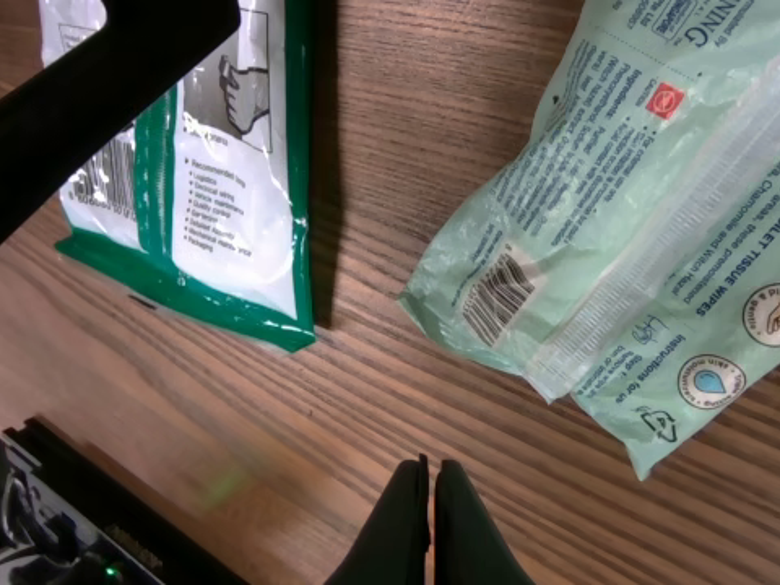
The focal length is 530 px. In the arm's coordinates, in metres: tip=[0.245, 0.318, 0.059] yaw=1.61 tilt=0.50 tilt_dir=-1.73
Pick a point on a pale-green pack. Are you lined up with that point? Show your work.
Pale-green pack: pixel (696, 212)
Spot straight below the gripper: (517, 376)
Gap right in the picture ≈ 0.034 m
Gap up in the picture ≈ 0.046 m
Picture right, in the arm's axes = (cos(yaw), sin(yaw)) = (cos(1.61), sin(1.61)) = (-0.039, 0.999)
Picture up, in the arm's axes = (-sin(yaw), cos(yaw)) = (-0.999, -0.039)
Move = gap right * picture right + gap up * picture up = 0.034 * (-0.039, 0.999) + 0.046 * (-0.999, -0.039) = (-0.047, 0.032) m
Goal = tip + move = (0.245, 0.318) + (-0.047, 0.032) = (0.198, 0.350) m
Length of the move = sqrt((-0.047)^2 + 0.032^2) = 0.057 m
Lined up (within 0.02 m)? 0.057 >= 0.02, so no
